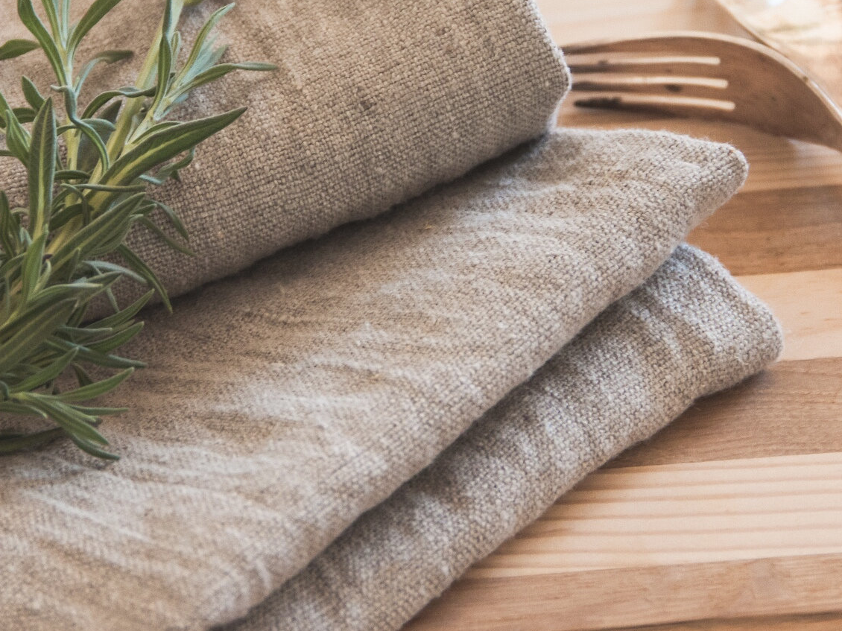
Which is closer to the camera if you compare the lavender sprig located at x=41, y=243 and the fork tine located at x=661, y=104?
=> The lavender sprig.
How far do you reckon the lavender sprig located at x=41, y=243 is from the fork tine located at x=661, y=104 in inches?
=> About 6.6 inches.
